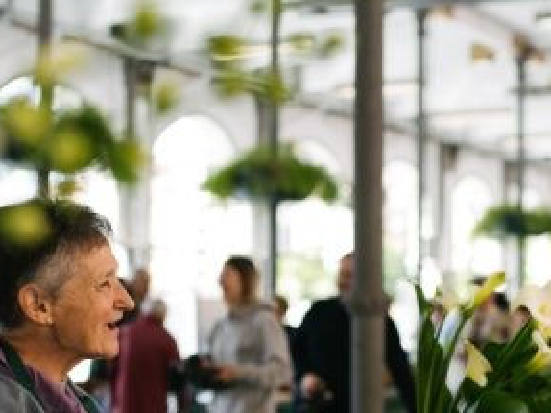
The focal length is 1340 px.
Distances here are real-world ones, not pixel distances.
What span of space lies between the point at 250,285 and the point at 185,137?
10336 millimetres

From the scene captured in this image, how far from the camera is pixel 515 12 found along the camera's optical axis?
49.9ft

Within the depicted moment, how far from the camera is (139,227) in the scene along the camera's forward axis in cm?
1526

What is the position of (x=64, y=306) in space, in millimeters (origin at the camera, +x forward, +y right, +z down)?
(2218, -349, 166)

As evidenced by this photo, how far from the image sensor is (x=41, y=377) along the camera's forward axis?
2.19 meters

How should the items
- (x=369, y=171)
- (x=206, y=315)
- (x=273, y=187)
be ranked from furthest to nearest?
(x=206, y=315), (x=273, y=187), (x=369, y=171)

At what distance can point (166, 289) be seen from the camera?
632 inches

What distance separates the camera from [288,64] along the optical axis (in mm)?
1023

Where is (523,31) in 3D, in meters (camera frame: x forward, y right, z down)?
(15.96, 2.94, -2.06)

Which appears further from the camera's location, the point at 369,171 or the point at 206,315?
the point at 206,315

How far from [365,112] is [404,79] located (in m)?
14.5

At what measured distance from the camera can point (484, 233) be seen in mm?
16040

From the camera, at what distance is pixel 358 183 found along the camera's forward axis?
12.5ft

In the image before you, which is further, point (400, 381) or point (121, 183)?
point (400, 381)

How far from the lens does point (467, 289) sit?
3.34 m

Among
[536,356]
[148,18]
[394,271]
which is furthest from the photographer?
[394,271]

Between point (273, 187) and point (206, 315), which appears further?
point (206, 315)

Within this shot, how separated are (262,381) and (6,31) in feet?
26.4

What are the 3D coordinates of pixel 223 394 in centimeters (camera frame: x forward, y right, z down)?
(659, -26, 93)

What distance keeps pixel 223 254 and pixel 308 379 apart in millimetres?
10916

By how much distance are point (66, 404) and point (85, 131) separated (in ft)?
4.63

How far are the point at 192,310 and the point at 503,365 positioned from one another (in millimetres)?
13285

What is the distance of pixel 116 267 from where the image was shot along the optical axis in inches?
90.1
